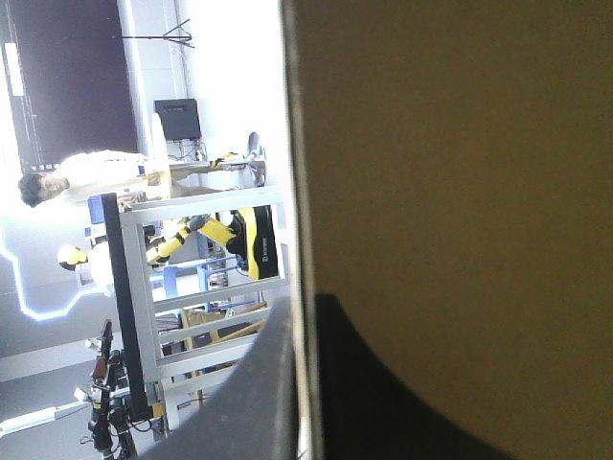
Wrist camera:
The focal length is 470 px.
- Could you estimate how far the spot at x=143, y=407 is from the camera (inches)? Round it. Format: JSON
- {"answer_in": 59}
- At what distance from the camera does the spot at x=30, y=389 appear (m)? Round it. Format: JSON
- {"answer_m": 4.54}
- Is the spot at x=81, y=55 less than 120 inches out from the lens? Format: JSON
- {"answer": false}
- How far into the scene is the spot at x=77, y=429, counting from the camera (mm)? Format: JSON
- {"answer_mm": 3674}
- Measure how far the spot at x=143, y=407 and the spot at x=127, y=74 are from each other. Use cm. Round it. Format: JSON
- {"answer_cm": 410}
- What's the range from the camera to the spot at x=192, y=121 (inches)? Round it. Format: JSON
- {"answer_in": 201}
